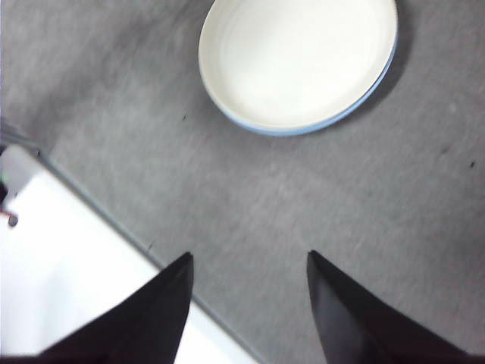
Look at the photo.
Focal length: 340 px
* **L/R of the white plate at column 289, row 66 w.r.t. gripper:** right
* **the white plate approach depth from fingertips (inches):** 11
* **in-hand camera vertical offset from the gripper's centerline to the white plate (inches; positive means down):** -2
